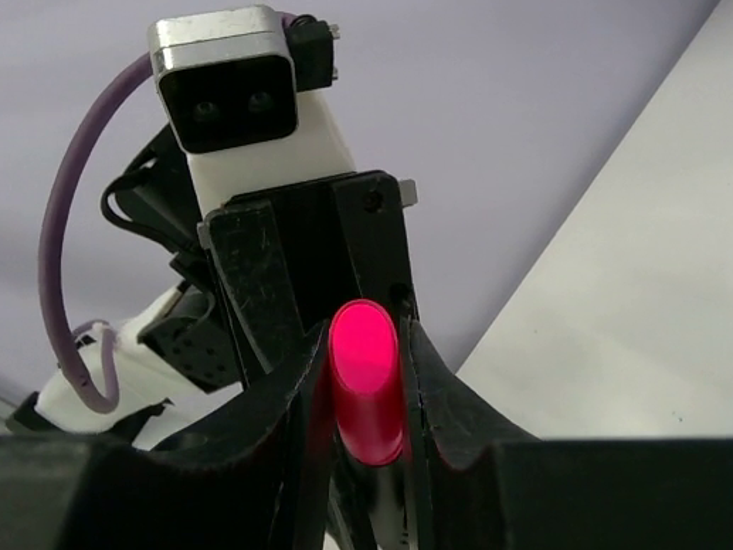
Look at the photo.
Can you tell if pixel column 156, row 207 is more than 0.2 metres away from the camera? Yes
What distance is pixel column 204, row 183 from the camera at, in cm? Approximately 19 centimetres
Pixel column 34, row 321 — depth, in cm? Approximately 60 centimetres
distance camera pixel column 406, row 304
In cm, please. Approximately 18 centimetres
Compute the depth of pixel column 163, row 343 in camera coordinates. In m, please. Approximately 0.33 metres
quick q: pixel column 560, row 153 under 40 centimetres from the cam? No
